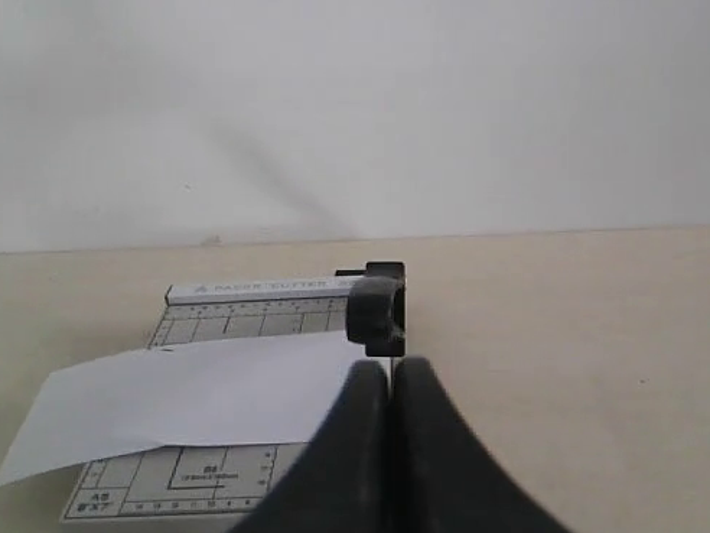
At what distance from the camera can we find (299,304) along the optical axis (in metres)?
0.570

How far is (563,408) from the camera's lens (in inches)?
19.50

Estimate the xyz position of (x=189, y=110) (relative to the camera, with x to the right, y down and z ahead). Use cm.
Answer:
(-15.3, -14.5, 66.2)

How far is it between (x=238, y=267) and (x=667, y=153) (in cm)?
42.1

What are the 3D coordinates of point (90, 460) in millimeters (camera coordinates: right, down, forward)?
(-159, 116, 450)

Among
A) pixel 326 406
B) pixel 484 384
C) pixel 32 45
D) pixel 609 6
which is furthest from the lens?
pixel 32 45

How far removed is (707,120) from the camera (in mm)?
620

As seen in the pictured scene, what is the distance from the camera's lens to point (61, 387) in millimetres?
525

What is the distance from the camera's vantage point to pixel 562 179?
668 mm

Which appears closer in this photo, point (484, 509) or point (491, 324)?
point (484, 509)

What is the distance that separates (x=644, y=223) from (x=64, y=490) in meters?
0.545

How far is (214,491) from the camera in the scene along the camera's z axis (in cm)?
41.7

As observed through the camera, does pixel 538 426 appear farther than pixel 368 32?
No

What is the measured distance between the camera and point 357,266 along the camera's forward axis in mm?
686

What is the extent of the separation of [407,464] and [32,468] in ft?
1.428

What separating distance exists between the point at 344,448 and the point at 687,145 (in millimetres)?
641

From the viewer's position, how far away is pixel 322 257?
705mm

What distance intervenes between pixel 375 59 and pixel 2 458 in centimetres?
41.8

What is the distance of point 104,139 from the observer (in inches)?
27.09

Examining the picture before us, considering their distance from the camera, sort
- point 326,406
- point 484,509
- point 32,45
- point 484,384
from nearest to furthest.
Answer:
point 484,509, point 326,406, point 484,384, point 32,45

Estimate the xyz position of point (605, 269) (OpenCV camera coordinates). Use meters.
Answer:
(0.227, 0.003, 0.636)

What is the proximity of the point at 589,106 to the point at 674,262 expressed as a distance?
0.162 metres

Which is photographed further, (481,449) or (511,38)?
(511,38)
